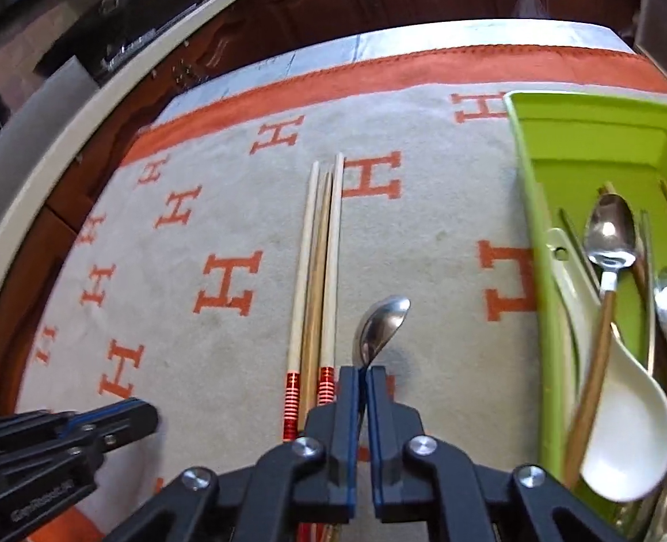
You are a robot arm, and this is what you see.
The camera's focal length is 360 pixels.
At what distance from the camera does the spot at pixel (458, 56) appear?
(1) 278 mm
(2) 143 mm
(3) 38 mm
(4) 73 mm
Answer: (1) 278 mm
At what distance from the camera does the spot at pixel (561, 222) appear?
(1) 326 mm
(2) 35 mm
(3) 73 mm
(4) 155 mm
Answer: (4) 155 mm
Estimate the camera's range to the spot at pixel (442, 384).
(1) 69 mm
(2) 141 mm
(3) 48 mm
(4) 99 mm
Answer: (2) 141 mm
